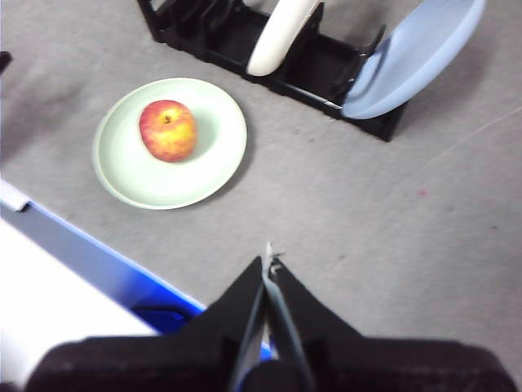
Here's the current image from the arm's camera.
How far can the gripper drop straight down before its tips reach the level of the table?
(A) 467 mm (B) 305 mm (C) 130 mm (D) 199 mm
(B) 305 mm

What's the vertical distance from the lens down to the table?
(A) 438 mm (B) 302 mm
(A) 438 mm

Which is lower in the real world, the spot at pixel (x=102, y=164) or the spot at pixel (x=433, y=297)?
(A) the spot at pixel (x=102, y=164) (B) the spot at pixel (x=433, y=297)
(B) the spot at pixel (x=433, y=297)

